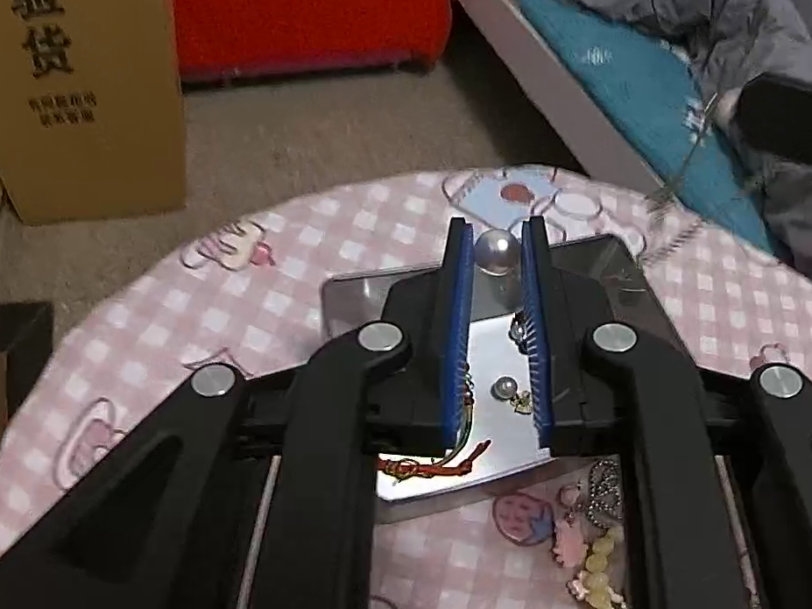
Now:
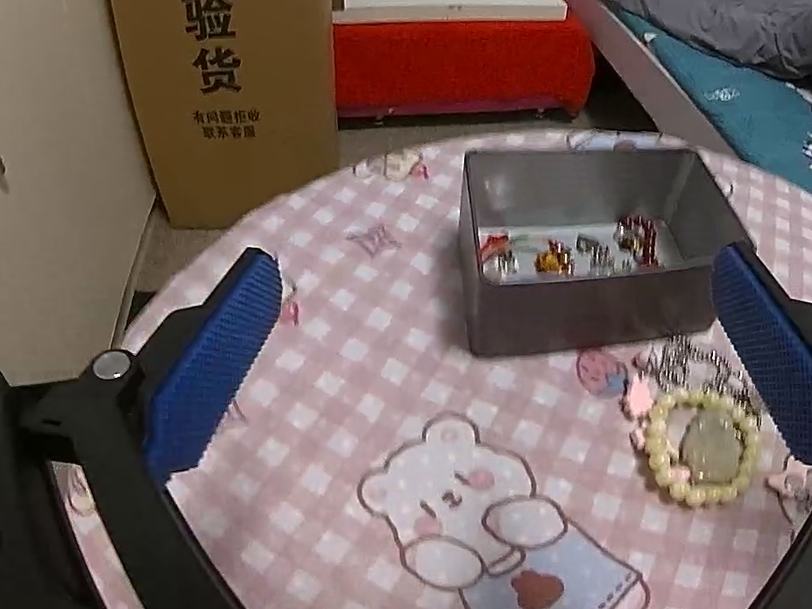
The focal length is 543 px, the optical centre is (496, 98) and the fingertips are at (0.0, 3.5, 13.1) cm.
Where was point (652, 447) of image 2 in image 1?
[596, 602]
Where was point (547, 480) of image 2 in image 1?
out of view
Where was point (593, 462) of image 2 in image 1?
out of view
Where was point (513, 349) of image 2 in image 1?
[419, 512]
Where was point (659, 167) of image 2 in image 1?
[569, 259]
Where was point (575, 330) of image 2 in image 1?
[486, 487]
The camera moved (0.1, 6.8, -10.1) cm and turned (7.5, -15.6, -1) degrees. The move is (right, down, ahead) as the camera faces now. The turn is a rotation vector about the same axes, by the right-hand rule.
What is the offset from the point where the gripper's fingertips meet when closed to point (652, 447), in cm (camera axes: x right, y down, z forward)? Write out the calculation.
In image 1: (596, 602)
Lens distortion: too large to triangulate
Depth by eye ≈ 20.5 cm
Right of the camera ≈ 7.2 cm
Down from the camera ≈ 16.1 cm
Offset = (right, down, depth) - fingertips = (7.2, 16.1, 20.5) - (0.0, 3.5, 13.1) = (7.2, 12.6, 7.4) cm
Would the fingertips close on that exact spot? no
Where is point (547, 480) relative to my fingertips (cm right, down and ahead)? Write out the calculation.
In image 1: out of view, so can't triangulate
Depth by eye ≈ 20.1 cm
Right of the camera ≈ 2.3 cm
Down from the camera ≈ 17.4 cm
Offset = (right, down, depth) - fingertips = (2.3, 17.4, 20.1) - (0.0, 3.5, 13.1) = (2.3, 13.9, 7.0) cm
Would the fingertips close on that exact spot? no
